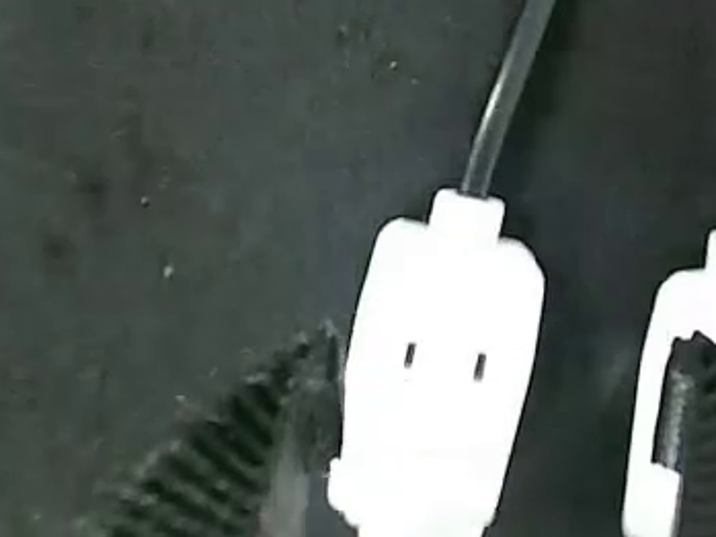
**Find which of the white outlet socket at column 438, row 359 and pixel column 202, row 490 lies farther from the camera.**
the white outlet socket at column 438, row 359

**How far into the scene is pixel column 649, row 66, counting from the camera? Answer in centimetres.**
The depth is 15.8 centimetres.

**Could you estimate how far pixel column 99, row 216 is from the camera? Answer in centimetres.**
About 16.8 centimetres from the camera.

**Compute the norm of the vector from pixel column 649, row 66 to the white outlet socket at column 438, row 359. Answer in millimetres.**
It comes to 63 millimetres.

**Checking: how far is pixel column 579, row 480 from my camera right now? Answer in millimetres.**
I'd say 180 millimetres.

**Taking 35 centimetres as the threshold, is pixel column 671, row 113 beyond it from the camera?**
No

